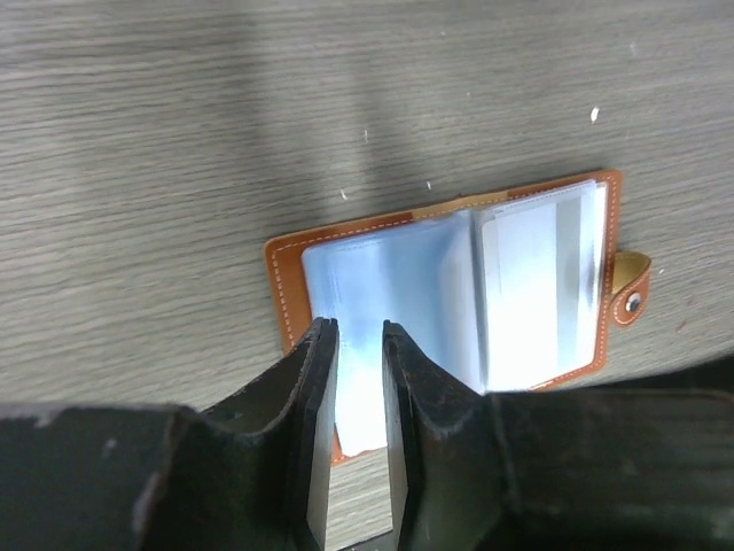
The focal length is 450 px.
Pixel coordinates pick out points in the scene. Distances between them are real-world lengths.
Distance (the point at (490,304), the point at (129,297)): 14.1 centimeters
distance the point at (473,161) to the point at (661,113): 9.6 centimeters
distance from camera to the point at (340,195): 16.6 centimeters
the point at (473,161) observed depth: 17.8 centimeters
